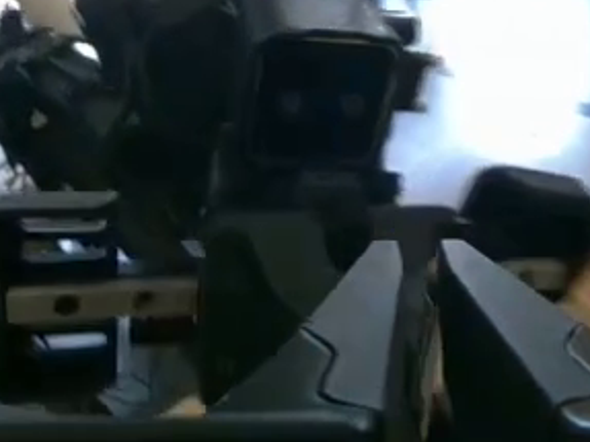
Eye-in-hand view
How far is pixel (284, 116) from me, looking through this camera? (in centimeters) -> Roughly 20.5 centimeters
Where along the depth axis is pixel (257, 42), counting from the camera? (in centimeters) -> Roughly 19.1 centimeters
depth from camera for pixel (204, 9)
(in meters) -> Roughly 0.240 meters
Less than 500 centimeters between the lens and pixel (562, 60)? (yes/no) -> Yes
